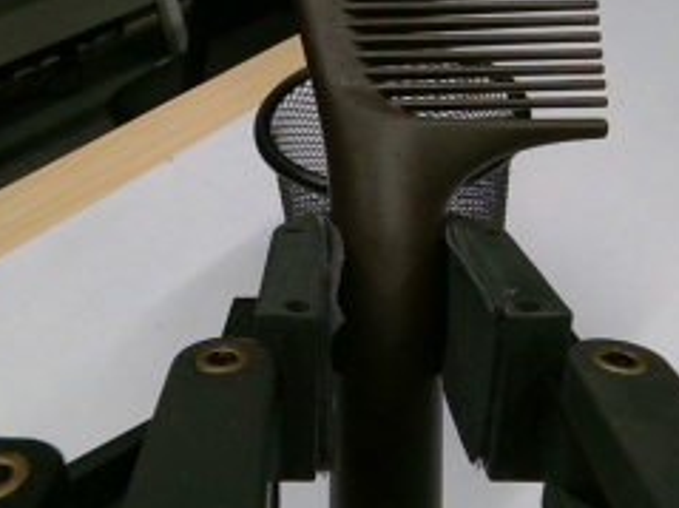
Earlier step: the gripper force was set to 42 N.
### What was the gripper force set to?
The gripper force was set to 42 N.

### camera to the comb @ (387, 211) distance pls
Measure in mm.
100

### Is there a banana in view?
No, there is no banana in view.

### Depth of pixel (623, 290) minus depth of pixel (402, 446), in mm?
165

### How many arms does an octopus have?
Eight arms

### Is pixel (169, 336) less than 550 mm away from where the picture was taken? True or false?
True.

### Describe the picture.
A robot gripper's dark jaws are around the handle of a dark brown comb, with a round black mesh container behind it on a white surface.

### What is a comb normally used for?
It is used for untangling and styling hair.

